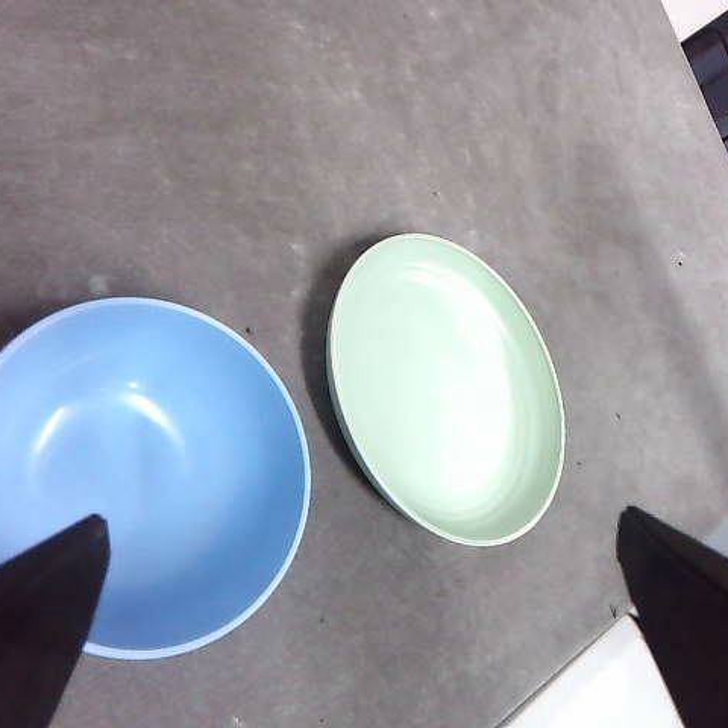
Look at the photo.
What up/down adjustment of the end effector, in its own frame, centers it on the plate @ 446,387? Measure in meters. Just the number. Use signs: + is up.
-0.101
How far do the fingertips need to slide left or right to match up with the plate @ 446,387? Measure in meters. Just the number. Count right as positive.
0.052
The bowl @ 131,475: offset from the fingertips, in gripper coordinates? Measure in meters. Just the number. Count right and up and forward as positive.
[-0.105, -0.081, 0.163]
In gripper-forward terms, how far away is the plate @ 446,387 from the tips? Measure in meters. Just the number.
0.314
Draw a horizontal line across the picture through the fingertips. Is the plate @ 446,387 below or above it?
above
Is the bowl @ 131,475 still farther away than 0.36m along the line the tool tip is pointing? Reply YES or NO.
NO
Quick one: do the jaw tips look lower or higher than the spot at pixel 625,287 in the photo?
lower
